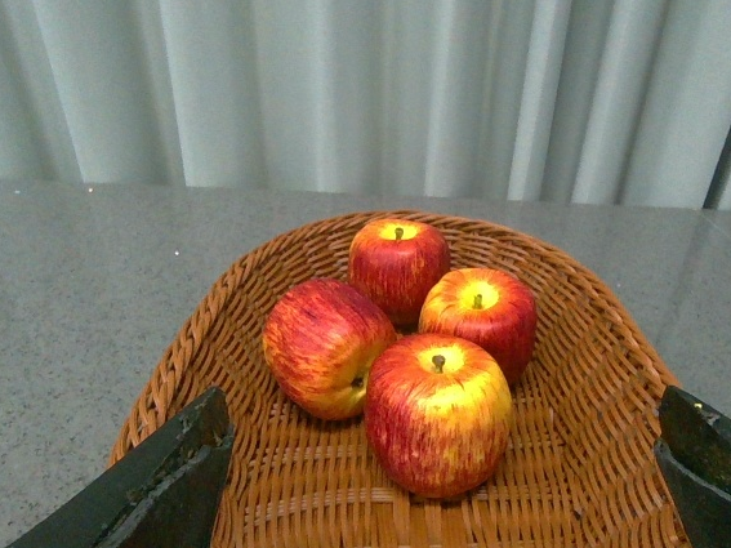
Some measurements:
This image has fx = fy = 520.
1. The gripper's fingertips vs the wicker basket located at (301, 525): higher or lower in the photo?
higher
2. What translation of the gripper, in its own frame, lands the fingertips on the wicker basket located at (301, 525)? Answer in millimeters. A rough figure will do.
49 mm left, 143 mm down and 72 mm forward
